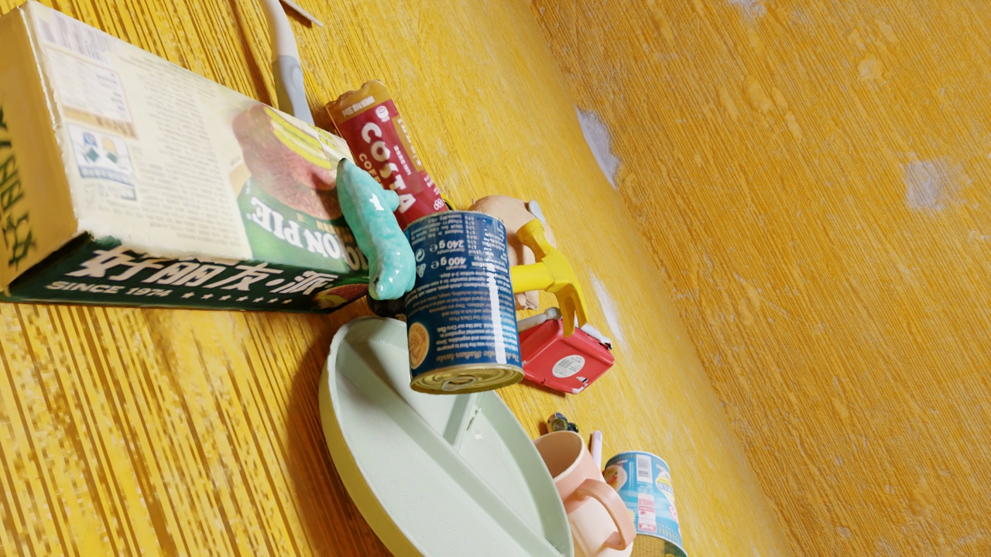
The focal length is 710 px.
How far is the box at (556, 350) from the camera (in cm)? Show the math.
Endpoints: (519, 347), (611, 347)
True span ≈ 10.6 cm
Apparent span = 611 − 519 = 92 px
Distance = focal length × true span ÷ apparent span = 710 × 10.6 ÷ 92 = 81.8 cm
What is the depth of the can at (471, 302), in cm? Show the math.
Endpoints: (453, 211), (467, 393)
True span ≈ 12.4 cm
Apparent span = √((467 − 453)² + (393 − 211)²) = 183 px
Distance = focal length × true span ÷ apparent span = 710 × 12.4 ÷ 183 = 48.1 cm
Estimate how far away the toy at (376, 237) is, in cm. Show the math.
Endpoints: (346, 158), (393, 299)
True span ≈ 9.4 cm
Apparent span = √((393 − 346)² + (299 − 158)²) = 149 px
Distance = focal length × true span ÷ apparent span = 710 × 9.4 ÷ 149 = 44.8 cm
